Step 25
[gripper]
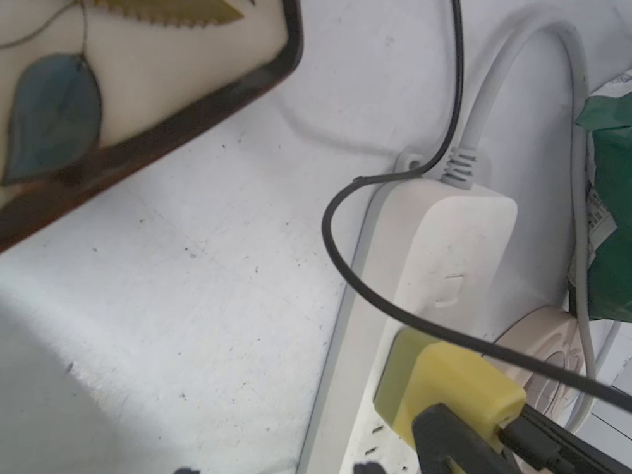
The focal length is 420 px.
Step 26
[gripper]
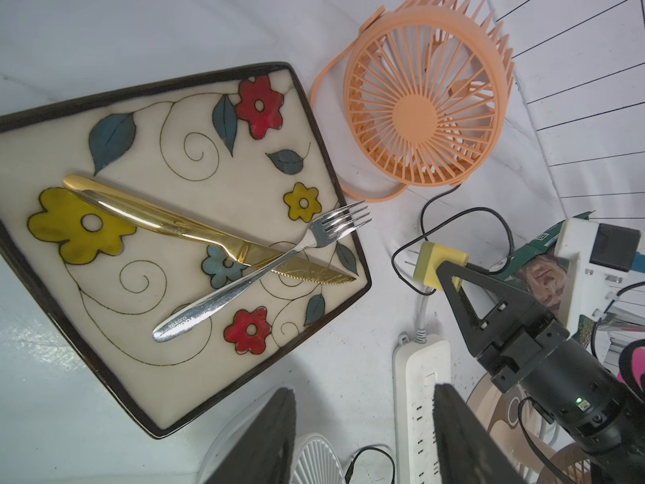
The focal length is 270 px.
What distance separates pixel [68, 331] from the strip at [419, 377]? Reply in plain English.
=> approx 33.5cm
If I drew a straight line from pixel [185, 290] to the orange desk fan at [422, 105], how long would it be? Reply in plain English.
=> roughly 21.8cm
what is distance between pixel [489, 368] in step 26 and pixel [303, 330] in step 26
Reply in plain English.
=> Straight line: 16.0cm.
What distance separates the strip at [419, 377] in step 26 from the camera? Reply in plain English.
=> I'd say 33.3cm.
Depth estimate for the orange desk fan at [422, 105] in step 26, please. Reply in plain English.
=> 19.2cm or so.
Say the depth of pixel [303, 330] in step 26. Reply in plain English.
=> 26.2cm, roughly.
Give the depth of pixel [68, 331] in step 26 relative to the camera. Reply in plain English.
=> 18.2cm, roughly.
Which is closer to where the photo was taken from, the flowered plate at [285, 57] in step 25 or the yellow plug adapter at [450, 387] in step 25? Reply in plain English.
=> The flowered plate is the nearer one.
